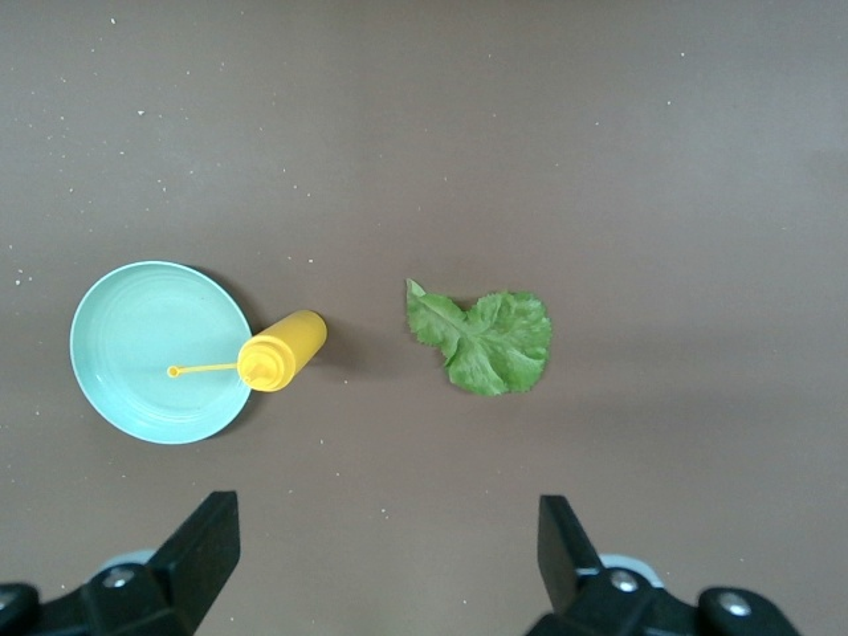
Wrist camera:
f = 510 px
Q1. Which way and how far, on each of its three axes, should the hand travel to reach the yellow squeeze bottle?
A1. left: 104 millimeters, up: 7 millimeters, forward: 243 millimeters

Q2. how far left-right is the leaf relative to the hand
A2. right: 87 millimeters

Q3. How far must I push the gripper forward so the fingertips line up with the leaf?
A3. 380 millimeters

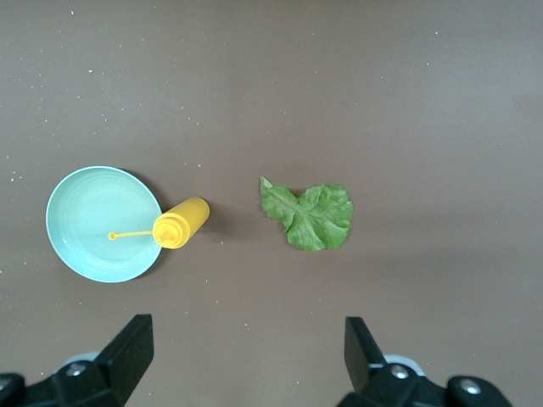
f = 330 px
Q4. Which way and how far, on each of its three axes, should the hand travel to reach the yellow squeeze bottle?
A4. left: 104 millimeters, up: 8 millimeters, forward: 244 millimeters

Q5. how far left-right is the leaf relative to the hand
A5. right: 85 millimeters

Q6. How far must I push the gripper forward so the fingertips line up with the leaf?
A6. 383 millimeters

